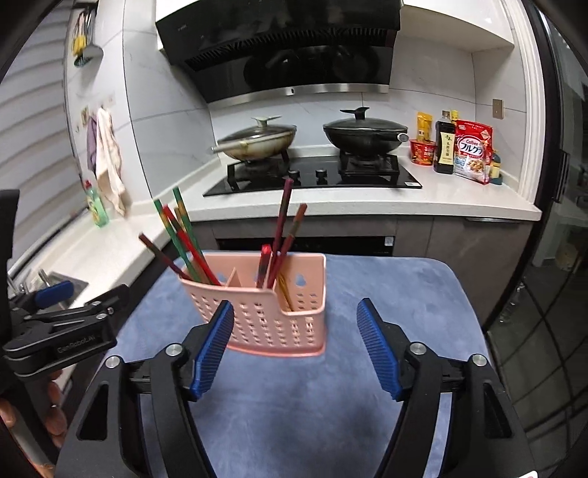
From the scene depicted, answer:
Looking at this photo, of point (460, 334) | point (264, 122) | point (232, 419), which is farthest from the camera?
point (264, 122)

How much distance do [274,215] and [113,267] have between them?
49.0 centimetres

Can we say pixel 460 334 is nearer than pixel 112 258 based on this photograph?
Yes

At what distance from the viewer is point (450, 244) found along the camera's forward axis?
2.079 ft

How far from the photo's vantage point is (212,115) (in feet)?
3.371

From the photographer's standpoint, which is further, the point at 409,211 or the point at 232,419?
the point at 409,211

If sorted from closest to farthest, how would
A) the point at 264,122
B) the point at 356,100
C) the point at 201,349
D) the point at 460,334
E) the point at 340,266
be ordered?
the point at 201,349 < the point at 460,334 < the point at 340,266 < the point at 264,122 < the point at 356,100

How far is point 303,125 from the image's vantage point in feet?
3.356

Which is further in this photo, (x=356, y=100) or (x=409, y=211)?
(x=356, y=100)

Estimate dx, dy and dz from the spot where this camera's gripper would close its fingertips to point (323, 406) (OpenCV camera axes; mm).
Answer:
(37, 174, 117)

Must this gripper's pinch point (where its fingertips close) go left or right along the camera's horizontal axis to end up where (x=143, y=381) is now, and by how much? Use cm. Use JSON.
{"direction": "left", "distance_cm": 6.0}

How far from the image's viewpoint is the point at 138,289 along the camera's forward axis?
19.21 inches

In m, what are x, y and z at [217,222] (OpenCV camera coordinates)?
(-0.255, -0.082, 0.712)

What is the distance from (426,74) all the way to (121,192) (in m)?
1.440

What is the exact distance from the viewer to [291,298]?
1.071 ft

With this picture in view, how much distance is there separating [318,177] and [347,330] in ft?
1.736

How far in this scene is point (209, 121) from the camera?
3.379 feet

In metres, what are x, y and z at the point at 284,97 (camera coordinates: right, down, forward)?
(-0.051, -0.734, 0.947)

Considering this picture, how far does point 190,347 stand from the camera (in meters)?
0.080

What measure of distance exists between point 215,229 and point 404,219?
0.599 m

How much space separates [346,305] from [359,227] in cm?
32.6

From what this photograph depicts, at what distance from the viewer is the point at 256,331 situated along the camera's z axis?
0.290 meters

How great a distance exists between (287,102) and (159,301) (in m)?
1.020

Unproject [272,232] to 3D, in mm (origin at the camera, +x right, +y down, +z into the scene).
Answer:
(-70, -45, 707)

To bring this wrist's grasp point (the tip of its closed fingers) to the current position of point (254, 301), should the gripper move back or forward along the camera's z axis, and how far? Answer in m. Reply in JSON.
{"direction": "forward", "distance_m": 0.123}

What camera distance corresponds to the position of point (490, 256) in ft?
2.056

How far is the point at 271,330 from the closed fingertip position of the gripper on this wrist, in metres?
0.173
